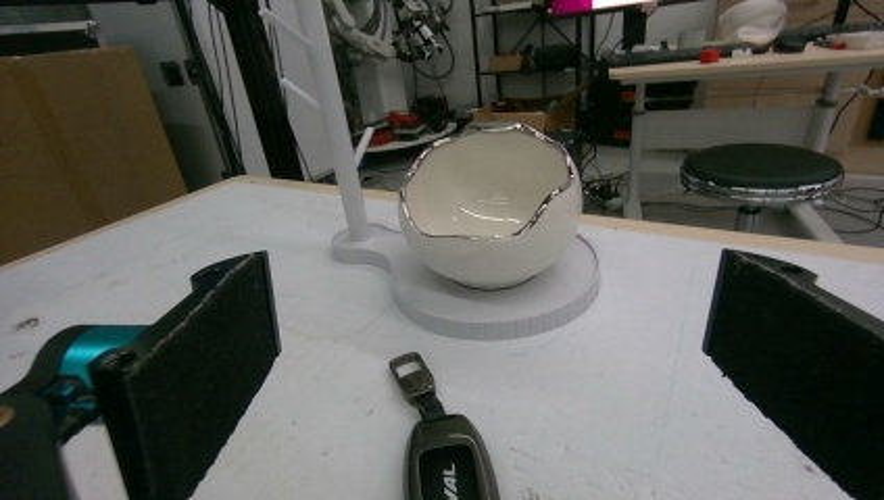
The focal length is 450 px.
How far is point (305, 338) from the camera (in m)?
0.333
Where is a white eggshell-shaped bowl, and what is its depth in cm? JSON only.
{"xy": [488, 192], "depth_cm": 38.5}
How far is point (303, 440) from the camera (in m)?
0.250
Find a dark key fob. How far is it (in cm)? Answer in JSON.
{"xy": [449, 473], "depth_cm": 20.6}
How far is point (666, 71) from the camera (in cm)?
125.2
